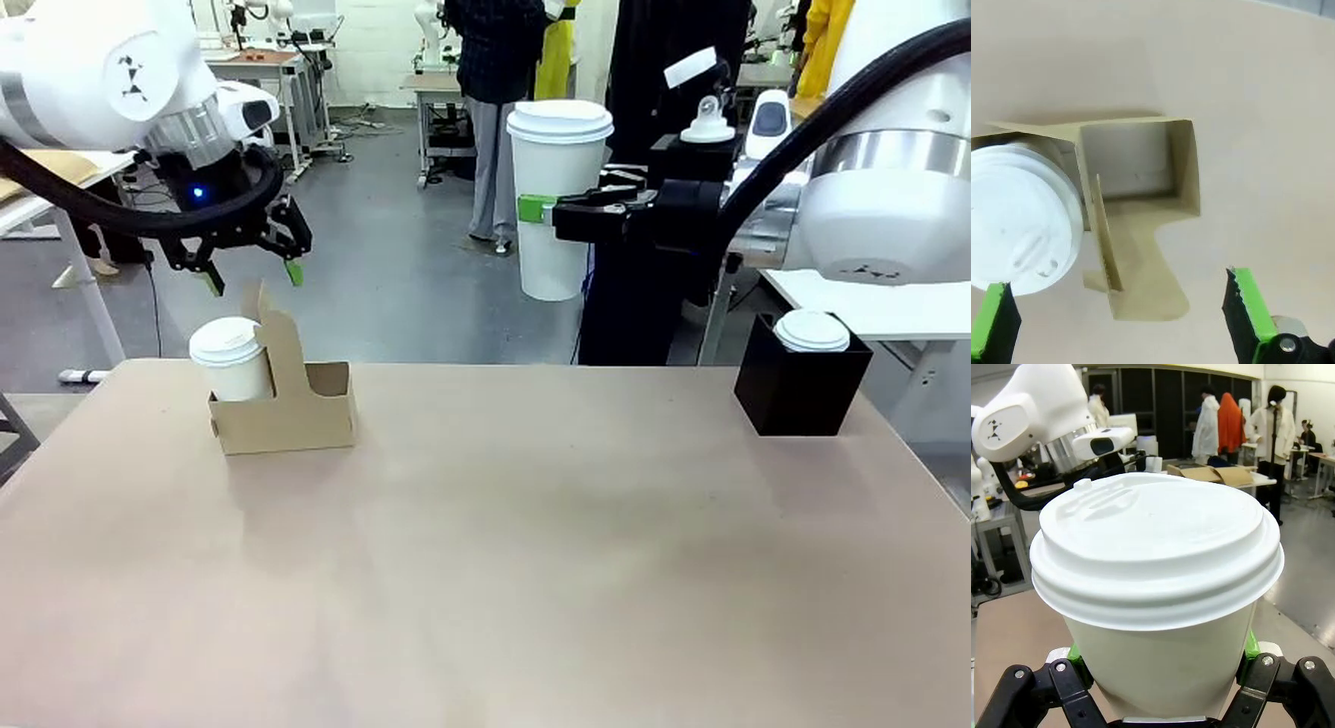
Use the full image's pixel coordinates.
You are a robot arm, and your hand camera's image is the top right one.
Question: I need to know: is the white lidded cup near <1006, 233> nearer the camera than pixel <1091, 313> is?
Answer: yep

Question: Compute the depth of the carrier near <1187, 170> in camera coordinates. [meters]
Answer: I'd estimate 0.347 meters.

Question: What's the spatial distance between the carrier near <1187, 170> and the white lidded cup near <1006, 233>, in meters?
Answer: Roughly 0.193 meters in a straight line.

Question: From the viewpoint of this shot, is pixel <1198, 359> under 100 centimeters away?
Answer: yep

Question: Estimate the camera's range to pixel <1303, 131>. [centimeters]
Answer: It's roughly 41.2 centimeters from the lens.

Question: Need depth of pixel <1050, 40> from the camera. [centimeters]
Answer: Pixel <1050, 40> sits about 34.1 centimeters away.

